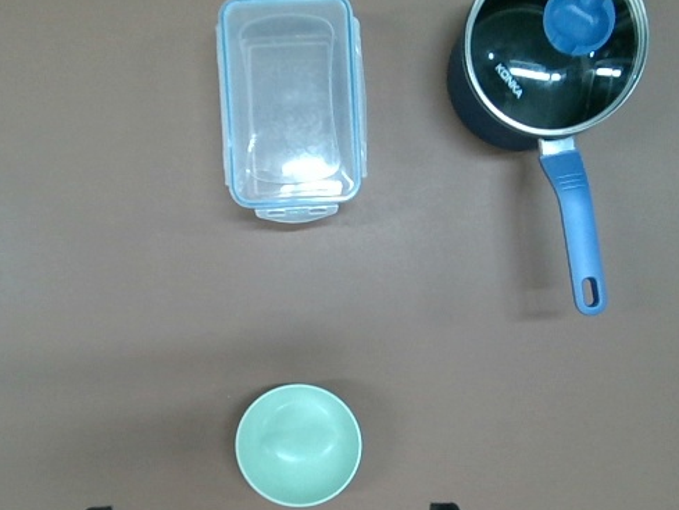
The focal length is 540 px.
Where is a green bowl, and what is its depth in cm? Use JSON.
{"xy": [297, 445], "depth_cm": 60.8}
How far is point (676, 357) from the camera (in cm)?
59.9
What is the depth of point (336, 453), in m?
0.60
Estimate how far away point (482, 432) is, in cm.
61.0
